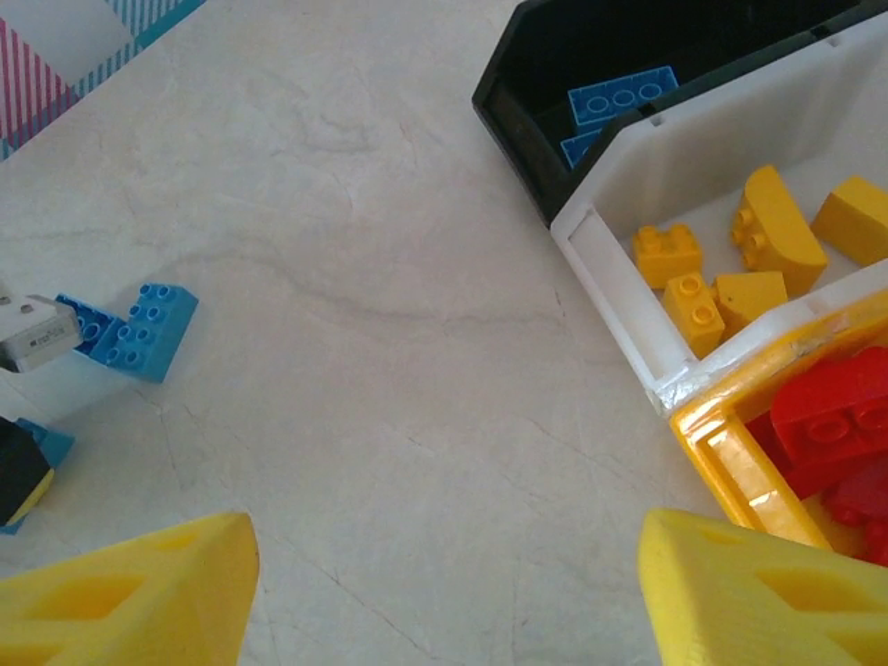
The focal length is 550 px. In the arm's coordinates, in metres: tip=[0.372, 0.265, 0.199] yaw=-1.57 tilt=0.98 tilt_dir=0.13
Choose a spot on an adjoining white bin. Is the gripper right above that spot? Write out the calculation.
Adjoining white bin: at (809, 114)
Going straight down, the gripper lands at: (523, 599)
Gap right in the image ≈ 0.168 m
Gap up in the image ≈ 0.218 m
Image right, in the arm's axes = (cos(yaw), sin(yaw)) = (cos(-1.57), sin(-1.57)) = (0.001, -1.000)
Image up, in the arm's axes = (-sin(yaw), cos(yaw)) = (1.000, 0.001)
Move = gap right · image right + gap up · image up = 0.168 · (0.001, -1.000) + 0.218 · (1.000, 0.001) = (0.218, -0.168) m
Target = tip + move = (0.372, 0.265) + (0.218, -0.168) = (0.590, 0.097) m
Length of the move = √(0.218² + (-0.168)²) = 0.275 m
Lined up (within 0.02 m)? 0.275 ≥ 0.02, so no
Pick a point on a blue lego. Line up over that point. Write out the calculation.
Blue lego: at (600, 103)
Going straight down, the gripper lands at: (523, 599)
Gap right in the image ≈ 0.073 m
Gap up in the image ≈ 0.279 m
Image right, in the arm's axes = (cos(yaw), sin(yaw)) = (cos(-1.57), sin(-1.57)) = (0.001, -1.000)
Image up, in the arm's axes = (-sin(yaw), cos(yaw)) = (1.000, 0.001)
Move = gap right · image right + gap up · image up = 0.073 · (0.001, -1.000) + 0.279 · (1.000, 0.001) = (0.279, -0.073) m
Target = tip + move = (0.372, 0.265) + (0.279, -0.073) = (0.651, 0.192) m
Length of the move = √(0.279² + (-0.073)²) = 0.288 m
Lined up to begin with (within 0.02 m)? 0.288 ≥ 0.02, so no
